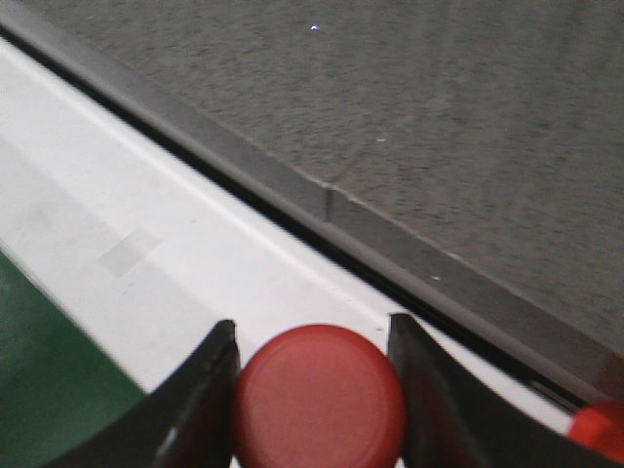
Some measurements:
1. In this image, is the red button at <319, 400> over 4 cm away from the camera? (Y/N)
Y
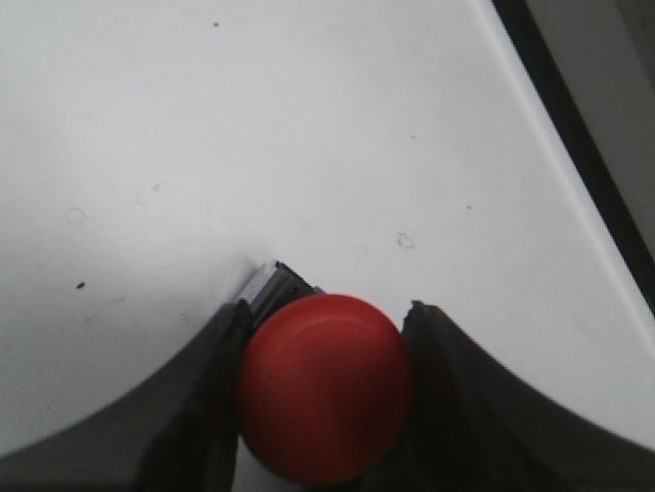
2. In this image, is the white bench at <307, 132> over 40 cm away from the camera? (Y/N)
N
